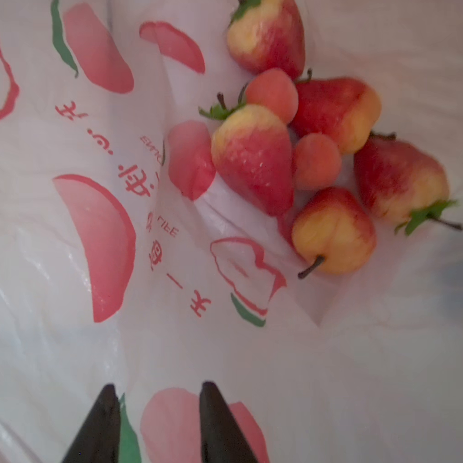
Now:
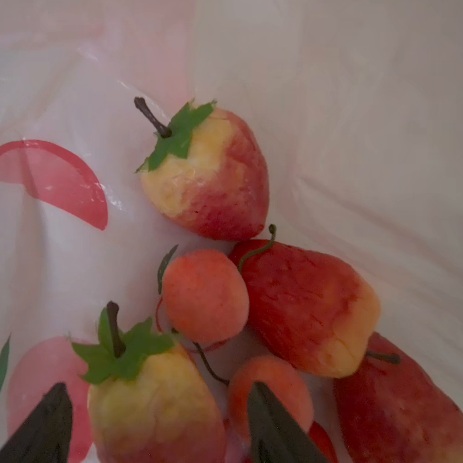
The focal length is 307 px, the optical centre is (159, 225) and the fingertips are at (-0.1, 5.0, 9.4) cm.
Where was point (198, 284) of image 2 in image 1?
[269, 85]
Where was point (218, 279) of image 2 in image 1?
[280, 82]
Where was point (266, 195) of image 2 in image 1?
[303, 46]
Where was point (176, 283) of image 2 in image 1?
[254, 86]
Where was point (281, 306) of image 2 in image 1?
[318, 104]
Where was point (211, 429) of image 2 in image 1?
[285, 134]
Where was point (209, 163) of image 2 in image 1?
[272, 10]
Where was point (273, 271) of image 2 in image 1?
[311, 90]
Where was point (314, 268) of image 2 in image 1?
[337, 83]
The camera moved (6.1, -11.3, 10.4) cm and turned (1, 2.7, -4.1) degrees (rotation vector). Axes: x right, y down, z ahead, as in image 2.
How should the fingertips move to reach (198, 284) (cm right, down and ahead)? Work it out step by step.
In image 1: (269, 85)
Lens distortion: small, but non-square pixels can throw off triangulation
Estimated depth: about 13.3 cm
Right of the camera: about 1.7 cm
Down from the camera: about 2.4 cm
From the fingertips = (right, down, depth) - fingertips = (1.7, 2.4, 13.3) - (-0.1, 5.0, 9.4) = (1.8, -2.6, 3.9) cm
Would closing now pinch that exact spot? no
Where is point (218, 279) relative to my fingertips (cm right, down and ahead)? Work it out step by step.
In image 1: (280, 82)
Lens distortion: small, but non-square pixels can throw off triangulation
Estimated depth: about 13.3 cm
Right of the camera: about 2.5 cm
Down from the camera: about 2.2 cm
From the fingertips = (right, down, depth) - fingertips = (2.5, 2.2, 13.3) - (-0.1, 5.0, 9.4) = (2.6, -2.8, 3.9) cm
Would closing now pinch that exact spot? no
